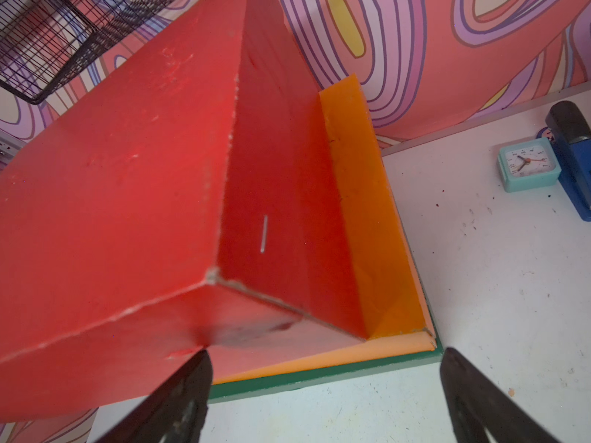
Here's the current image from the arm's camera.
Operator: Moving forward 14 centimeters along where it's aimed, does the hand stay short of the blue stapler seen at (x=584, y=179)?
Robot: yes
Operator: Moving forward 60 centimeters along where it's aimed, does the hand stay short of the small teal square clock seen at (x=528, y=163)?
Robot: no
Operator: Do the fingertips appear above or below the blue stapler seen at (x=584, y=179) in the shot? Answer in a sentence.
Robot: The fingertips appear below the blue stapler seen at (x=584, y=179) in the shot.
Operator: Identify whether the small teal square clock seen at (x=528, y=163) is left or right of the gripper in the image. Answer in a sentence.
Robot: To bring the tool in line with the small teal square clock seen at (x=528, y=163), nudge it right.
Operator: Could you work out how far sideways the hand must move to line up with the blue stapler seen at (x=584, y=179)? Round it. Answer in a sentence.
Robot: The off-center distance of the blue stapler seen at (x=584, y=179) from the gripper centerline is 32 centimeters to the right.
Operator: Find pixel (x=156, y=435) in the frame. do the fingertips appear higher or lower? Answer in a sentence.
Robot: The fingertips are higher in the frame.
